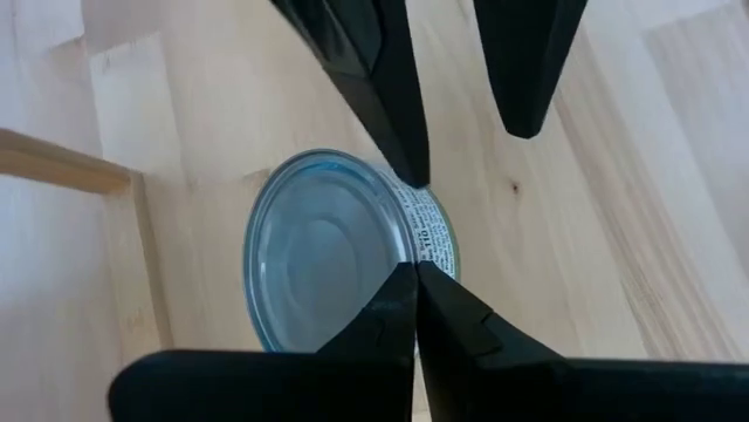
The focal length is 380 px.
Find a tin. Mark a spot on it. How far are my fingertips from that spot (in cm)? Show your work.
Where the fingertips would meet: at (412, 280), depth ≈ 11.0 cm
Tin: at (342, 223), depth ≈ 12.4 cm
Ahead = object depth - fingertip depth = 12.4 - 11.0 = 1.4 cm
Right of the fingertips ≈ -2.2 cm
Down from the fingertips ≈ -1.6 cm
Total distance = sqrt(ahead^2 + right^2 + down^2) = sqrt(1.4^2 + (-2.2)^2 + (-1.6)^2) = 3.1 cm
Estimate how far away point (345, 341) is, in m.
0.063
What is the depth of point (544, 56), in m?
0.098
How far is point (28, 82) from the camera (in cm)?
22.2
